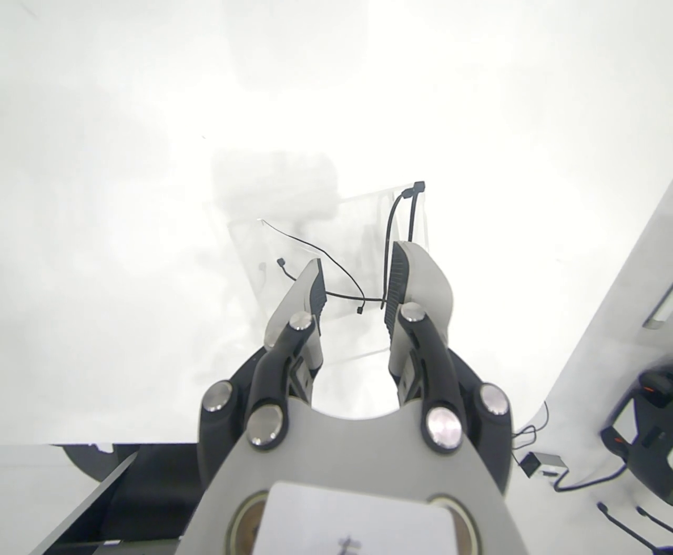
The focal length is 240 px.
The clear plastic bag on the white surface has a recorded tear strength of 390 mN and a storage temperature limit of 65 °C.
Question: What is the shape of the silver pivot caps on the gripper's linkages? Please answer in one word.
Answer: Round

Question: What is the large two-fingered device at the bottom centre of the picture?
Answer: It is a robotic gripper.

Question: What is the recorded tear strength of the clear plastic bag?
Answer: 390 mN

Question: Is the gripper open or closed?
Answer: The gripper is open.

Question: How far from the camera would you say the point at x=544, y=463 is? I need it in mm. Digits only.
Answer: 1405

